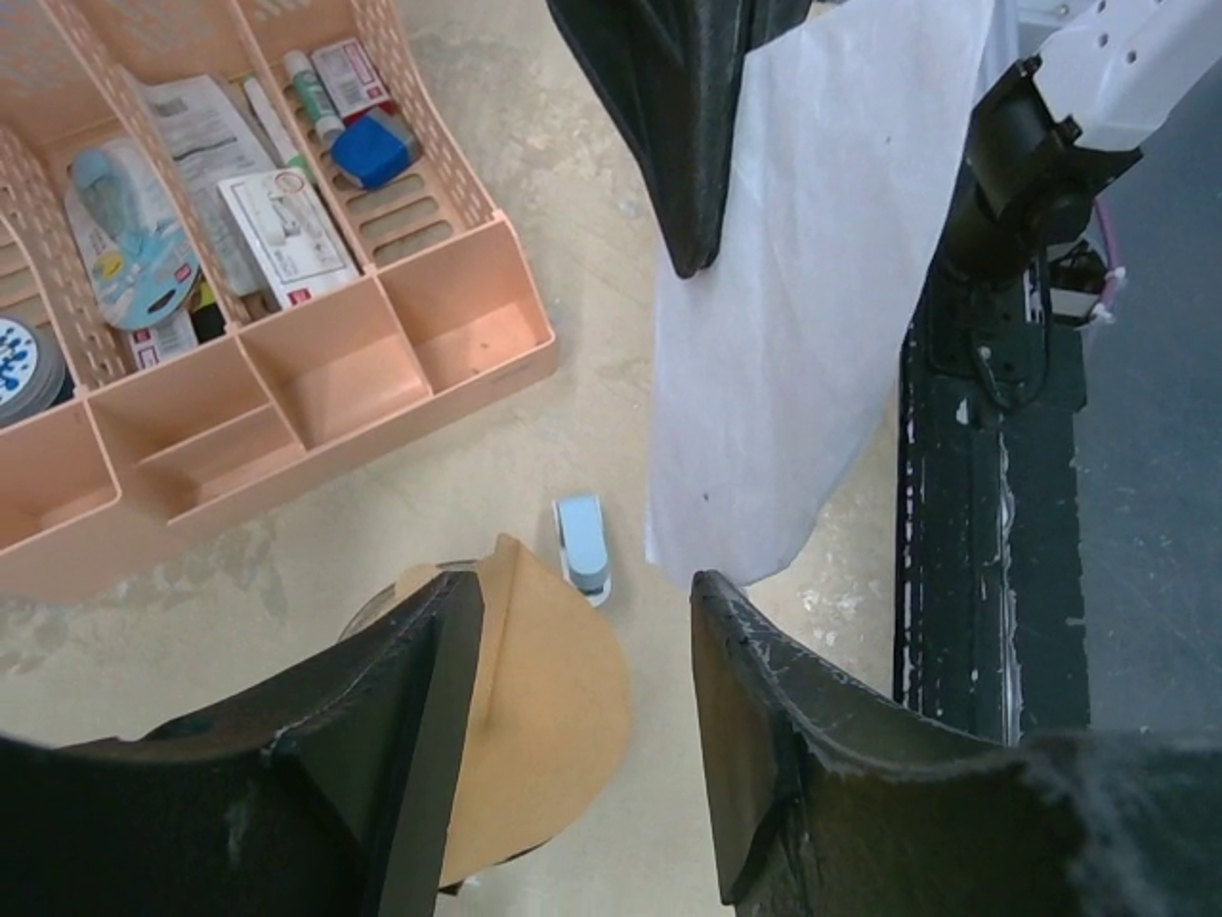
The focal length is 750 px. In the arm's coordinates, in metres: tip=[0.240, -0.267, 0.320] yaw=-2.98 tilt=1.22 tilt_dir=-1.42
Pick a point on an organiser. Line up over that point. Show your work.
Organiser: at (167, 453)
Spot straight below the gripper: (584, 670)
Gap right in the image ≈ -0.230 m
Gap up in the image ≈ 0.126 m
Image right, in the arm's axes = (cos(yaw), sin(yaw)) = (cos(-2.98), sin(-2.98)) = (-0.987, -0.161)
Image up, in the arm's axes = (-sin(yaw), cos(yaw)) = (0.161, -0.987)
Move = gap right × image right + gap up × image up = -0.230 × (-0.987, -0.161) + 0.126 × (0.161, -0.987) = (0.247, -0.087) m
New position = tip + move = (0.240, -0.267) + (0.247, -0.087) = (0.487, -0.354) m
Distance to move = √(0.247² + (-0.087)²) = 0.262 m
Lined up before moving (within 0.02 m)? 0.262 ≥ 0.02, so no
